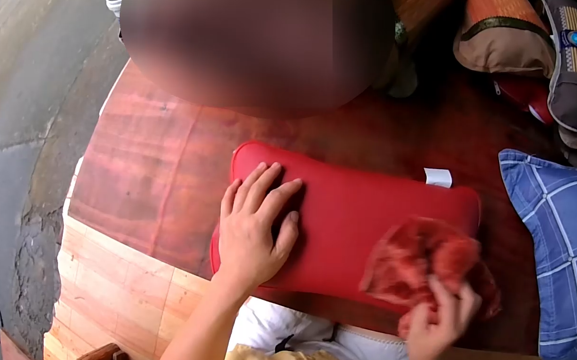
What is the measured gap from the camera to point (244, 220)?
317mm

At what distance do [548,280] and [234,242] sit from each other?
0.49m

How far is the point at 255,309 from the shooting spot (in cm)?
47.3

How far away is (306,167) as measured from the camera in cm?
36.9

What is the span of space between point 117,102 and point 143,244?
0.30 metres

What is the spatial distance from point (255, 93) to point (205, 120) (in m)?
0.10

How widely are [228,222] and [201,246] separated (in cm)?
14.8

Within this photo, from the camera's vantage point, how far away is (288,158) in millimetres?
376

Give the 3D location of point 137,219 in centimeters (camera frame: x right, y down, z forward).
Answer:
(-27.3, 6.2, 46.9)

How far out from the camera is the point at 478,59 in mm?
390

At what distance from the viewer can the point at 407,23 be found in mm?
376

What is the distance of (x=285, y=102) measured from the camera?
1.608 feet

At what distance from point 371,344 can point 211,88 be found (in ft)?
1.77

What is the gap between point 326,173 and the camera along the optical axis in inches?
14.29

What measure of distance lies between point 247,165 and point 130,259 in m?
0.72

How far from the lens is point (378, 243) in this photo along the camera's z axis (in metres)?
0.32

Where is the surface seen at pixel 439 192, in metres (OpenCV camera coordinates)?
(0.210, 0.014, 0.367)

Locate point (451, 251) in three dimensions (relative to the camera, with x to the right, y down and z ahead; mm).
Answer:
(181, 77, 281)
